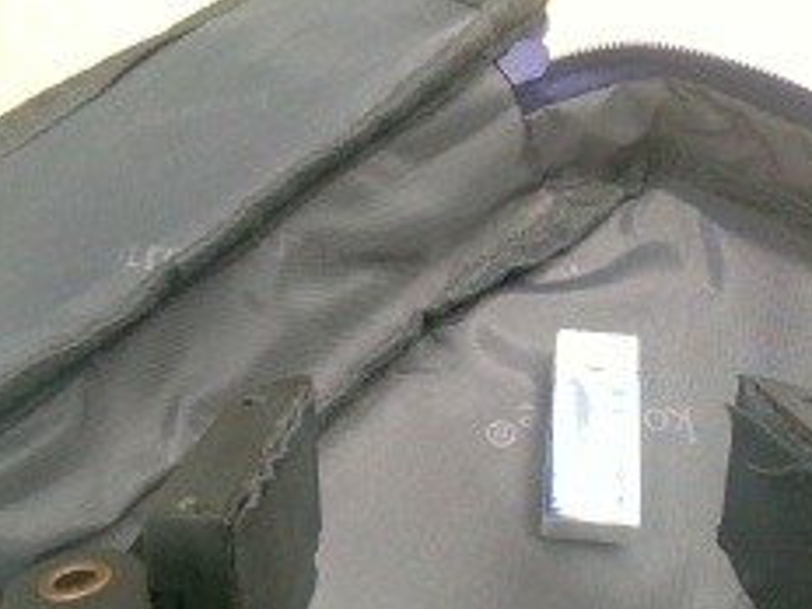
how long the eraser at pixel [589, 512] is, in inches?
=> 1.7
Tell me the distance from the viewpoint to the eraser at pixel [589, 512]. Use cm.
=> 14.1
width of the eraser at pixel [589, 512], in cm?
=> 1.7
